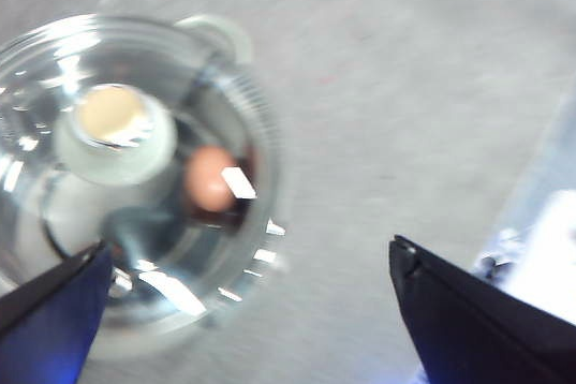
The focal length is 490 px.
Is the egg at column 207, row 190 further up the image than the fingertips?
Yes
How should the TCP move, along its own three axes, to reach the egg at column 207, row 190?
Left by 3.6 cm; down by 9.8 cm; forward by 25.6 cm
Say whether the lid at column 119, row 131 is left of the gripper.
Yes
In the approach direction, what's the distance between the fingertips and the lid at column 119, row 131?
16.0 cm
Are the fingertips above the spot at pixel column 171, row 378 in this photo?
Yes
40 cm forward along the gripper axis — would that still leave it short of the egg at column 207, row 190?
No
